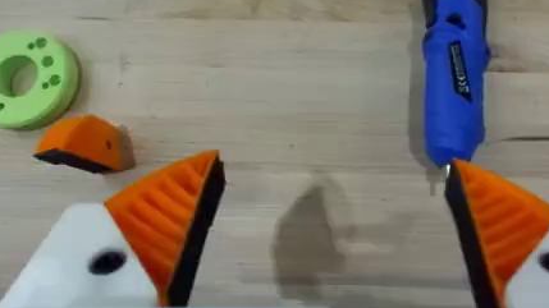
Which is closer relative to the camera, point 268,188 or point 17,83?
point 268,188

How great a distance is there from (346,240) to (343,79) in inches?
5.44

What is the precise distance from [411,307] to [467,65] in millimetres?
196

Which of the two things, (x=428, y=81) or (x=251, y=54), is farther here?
(x=251, y=54)

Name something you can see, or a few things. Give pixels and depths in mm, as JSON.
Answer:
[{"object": "blue screwdriver", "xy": [453, 64], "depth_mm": 352}]

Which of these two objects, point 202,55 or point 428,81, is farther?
point 202,55

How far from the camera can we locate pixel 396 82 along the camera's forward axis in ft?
1.310

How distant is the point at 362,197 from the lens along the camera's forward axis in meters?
0.386

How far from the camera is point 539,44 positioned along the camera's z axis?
39.0 centimetres

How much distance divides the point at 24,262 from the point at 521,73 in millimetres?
448

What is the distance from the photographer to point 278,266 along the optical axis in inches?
15.16

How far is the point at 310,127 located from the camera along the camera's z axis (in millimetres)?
402

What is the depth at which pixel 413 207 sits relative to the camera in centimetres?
37.9

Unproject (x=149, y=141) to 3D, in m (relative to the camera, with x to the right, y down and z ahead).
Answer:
(-0.107, -0.012, 0.417)

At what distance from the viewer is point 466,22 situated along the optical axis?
36.1 centimetres

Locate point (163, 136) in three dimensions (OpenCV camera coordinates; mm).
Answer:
(-95, -16, 416)

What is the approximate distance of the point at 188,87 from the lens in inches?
16.59

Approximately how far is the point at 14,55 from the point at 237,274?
268 millimetres
